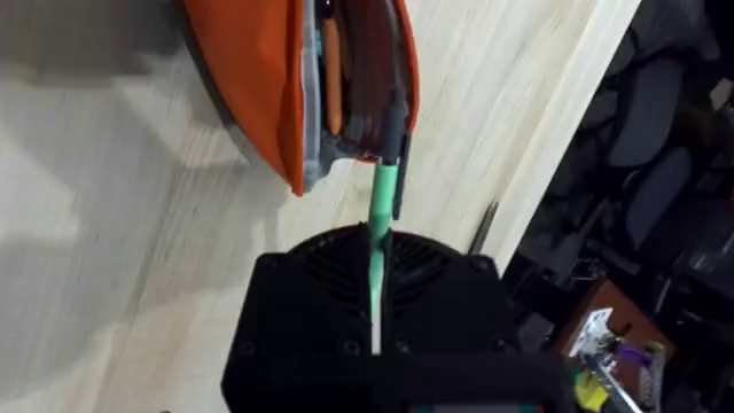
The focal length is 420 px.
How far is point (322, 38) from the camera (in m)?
0.250
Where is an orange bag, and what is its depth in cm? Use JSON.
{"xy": [256, 45], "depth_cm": 20.2}
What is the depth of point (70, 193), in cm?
23.9
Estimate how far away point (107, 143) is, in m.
0.241
